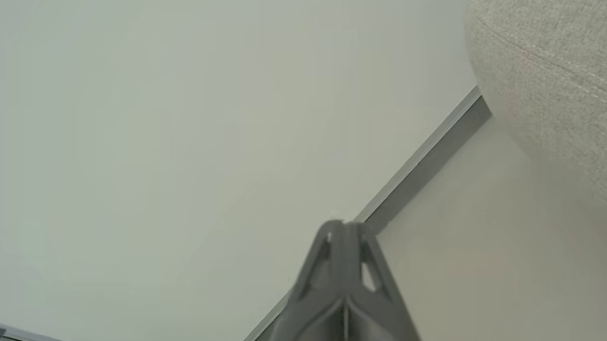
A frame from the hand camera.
Relative to the camera, point [114, 135] sits at a depth of six hundred twelve millimetres.
The distance from the camera to point [563, 30] is two hundred twenty-eight millimetres.
The depth of point [472, 79] is six hundred forty-seven millimetres.
The distance between the camera and point [122, 208] comes out to six hundred sixty-nine millimetres.
Point [434, 207] appears at a camera distance of seven hundred seventeen millimetres.
